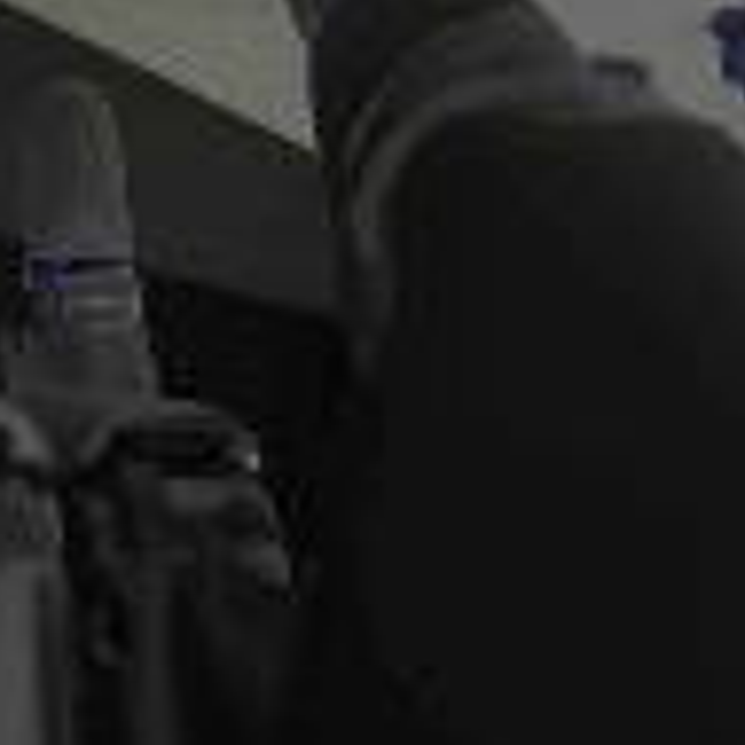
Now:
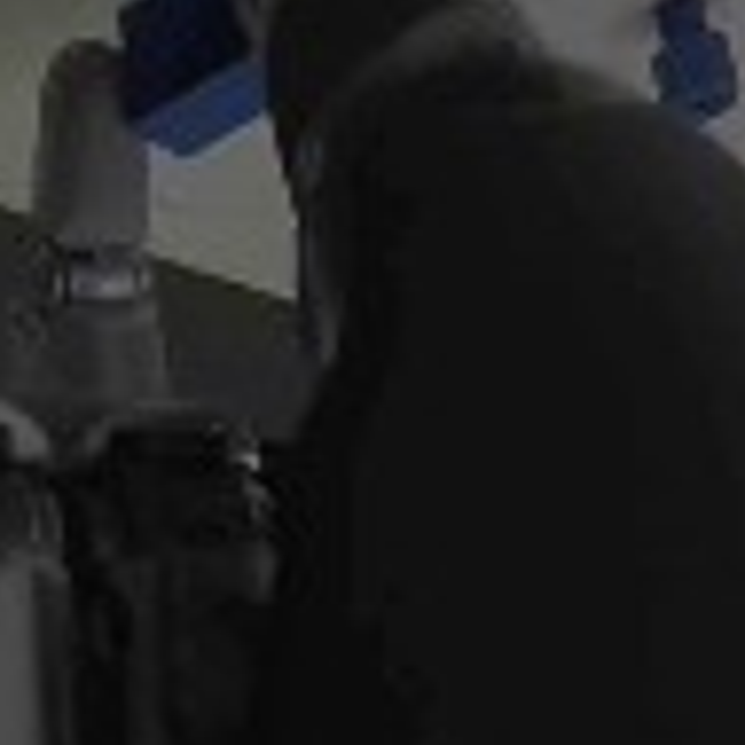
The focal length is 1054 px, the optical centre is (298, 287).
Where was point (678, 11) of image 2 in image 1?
out of view
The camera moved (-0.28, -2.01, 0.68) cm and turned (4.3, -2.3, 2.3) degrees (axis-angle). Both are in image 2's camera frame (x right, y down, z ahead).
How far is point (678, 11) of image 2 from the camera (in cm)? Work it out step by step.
Same point in image 1: out of view, so can't triangulate
Estimated depth ≈ 15.6 cm
